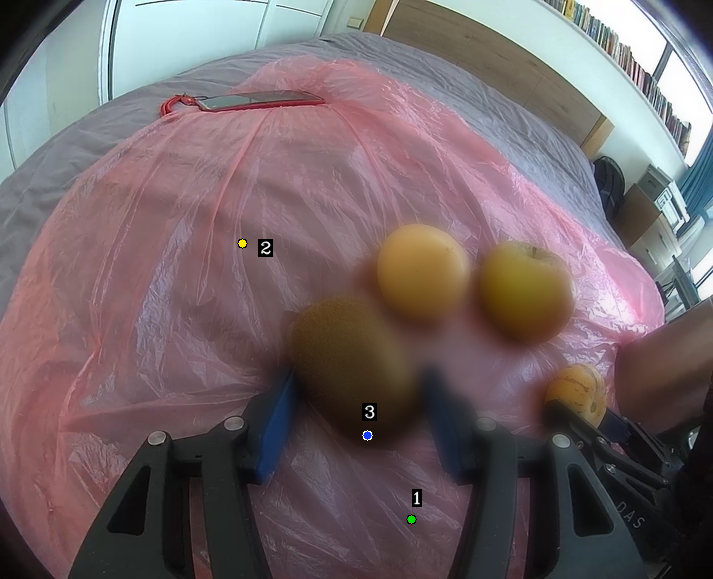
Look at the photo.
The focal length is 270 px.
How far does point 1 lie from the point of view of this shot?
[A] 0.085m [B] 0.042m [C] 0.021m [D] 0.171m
A
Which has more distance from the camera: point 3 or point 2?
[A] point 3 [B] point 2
B
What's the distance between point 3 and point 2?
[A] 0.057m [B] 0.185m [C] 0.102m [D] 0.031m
C
